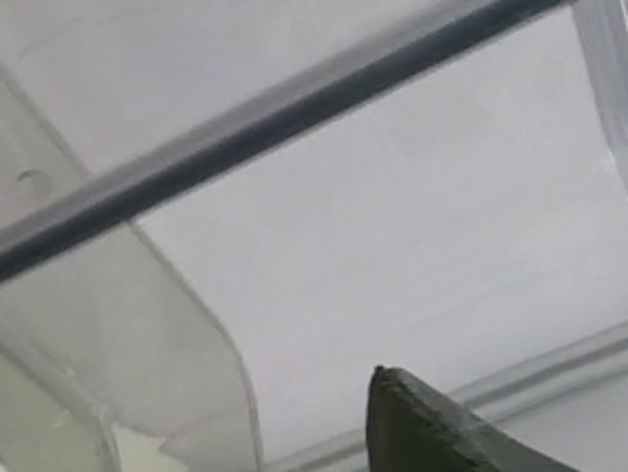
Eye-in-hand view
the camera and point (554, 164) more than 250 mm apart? Yes.
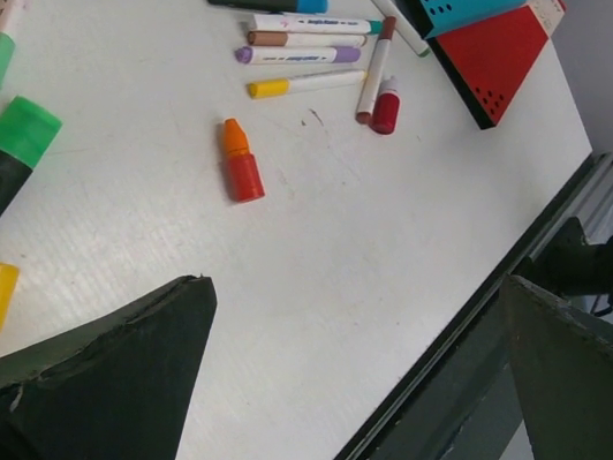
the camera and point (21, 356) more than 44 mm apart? Yes.
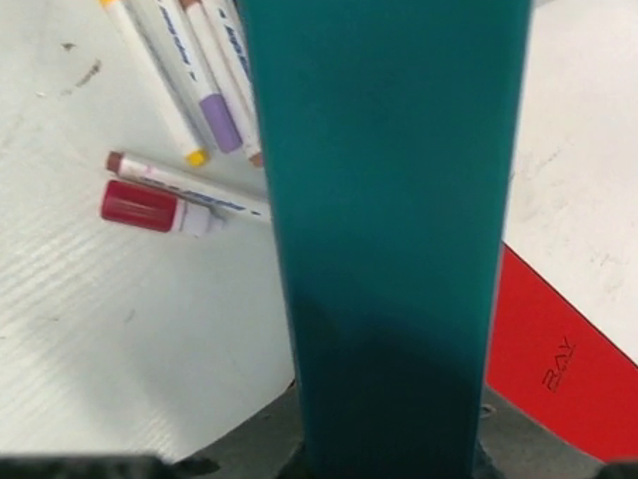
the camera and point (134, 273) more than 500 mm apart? No.
